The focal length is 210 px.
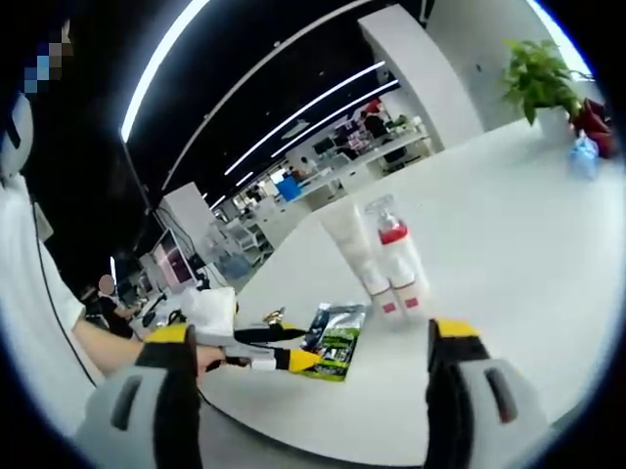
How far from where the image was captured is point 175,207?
3.899m

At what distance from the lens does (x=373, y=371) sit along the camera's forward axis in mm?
208

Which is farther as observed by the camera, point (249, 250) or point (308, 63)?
point (249, 250)

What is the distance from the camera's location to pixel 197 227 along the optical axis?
13.589 ft

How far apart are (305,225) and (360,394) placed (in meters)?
0.977

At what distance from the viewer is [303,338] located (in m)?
0.341

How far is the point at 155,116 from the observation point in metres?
1.765

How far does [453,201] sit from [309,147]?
529.0cm

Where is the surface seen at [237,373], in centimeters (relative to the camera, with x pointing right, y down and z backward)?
(-15.2, 29.0, -33.0)

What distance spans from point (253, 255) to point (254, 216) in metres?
0.784

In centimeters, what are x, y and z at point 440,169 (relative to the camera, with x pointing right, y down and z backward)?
(51.8, -25.6, -67.2)

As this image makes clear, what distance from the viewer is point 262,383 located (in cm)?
27.8

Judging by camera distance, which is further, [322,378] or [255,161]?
[255,161]

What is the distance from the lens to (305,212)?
118.85 inches

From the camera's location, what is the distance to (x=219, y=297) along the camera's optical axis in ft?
0.765

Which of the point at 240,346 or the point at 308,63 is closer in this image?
the point at 240,346

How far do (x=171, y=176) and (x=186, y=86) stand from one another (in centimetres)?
241.5
